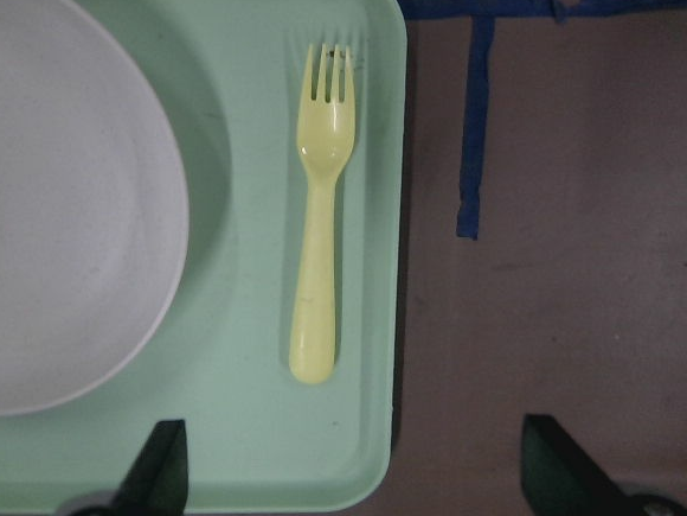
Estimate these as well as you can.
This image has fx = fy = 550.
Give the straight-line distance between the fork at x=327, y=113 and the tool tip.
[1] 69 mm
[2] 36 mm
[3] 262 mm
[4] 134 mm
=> 4
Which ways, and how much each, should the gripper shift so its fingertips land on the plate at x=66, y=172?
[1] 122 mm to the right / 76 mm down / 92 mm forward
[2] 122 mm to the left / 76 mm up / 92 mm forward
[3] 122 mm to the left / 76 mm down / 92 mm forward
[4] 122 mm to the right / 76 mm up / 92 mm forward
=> 2
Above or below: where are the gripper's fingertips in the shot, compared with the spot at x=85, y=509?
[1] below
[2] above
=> 2
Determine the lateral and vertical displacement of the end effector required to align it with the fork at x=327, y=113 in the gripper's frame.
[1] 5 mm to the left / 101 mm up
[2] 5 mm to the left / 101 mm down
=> 1
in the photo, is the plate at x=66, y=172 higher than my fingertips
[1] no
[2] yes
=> 2
